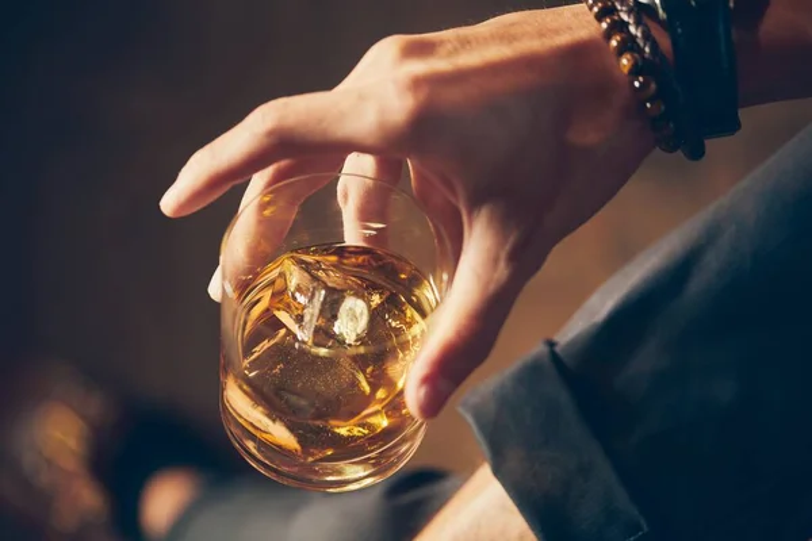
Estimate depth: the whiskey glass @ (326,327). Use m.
Approx. 0.417 meters.
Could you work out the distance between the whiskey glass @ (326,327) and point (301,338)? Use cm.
Approx. 0.9 centimeters.
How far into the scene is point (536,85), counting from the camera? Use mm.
Approx. 424 millimeters.
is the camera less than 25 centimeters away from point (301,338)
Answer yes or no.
No.
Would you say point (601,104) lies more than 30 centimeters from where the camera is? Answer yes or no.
Yes.
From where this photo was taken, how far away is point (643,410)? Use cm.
Approx. 42.8 centimeters.
